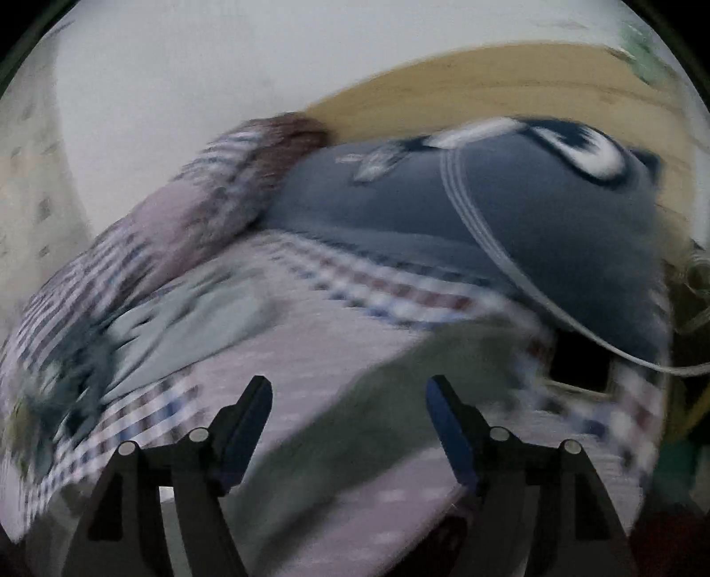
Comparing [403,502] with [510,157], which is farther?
[510,157]

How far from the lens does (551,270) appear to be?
0.599ft

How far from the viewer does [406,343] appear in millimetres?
285

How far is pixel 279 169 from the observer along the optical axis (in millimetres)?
754

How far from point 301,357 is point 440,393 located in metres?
0.255

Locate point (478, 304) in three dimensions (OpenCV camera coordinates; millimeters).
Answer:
(140, -5, 278)

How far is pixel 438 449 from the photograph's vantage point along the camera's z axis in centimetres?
17.4

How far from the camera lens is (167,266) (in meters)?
0.629

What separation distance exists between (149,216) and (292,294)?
1.802 ft

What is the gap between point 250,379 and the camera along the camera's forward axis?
320mm

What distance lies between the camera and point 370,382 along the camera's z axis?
23.9 cm

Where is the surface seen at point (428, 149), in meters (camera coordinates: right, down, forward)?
(0.114, -0.231, 0.339)

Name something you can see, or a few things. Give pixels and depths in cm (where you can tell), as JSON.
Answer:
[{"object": "navy cushion", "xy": [510, 213], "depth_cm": 20.7}, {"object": "checked pillow", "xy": [187, 222], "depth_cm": 63.5}, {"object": "white cable", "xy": [524, 284]}]

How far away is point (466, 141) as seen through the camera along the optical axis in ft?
0.894

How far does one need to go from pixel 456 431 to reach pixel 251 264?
618 millimetres

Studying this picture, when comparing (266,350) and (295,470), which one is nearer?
(295,470)

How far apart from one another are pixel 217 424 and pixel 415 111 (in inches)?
29.37

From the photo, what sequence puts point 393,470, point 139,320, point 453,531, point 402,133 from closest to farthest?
point 453,531
point 393,470
point 139,320
point 402,133
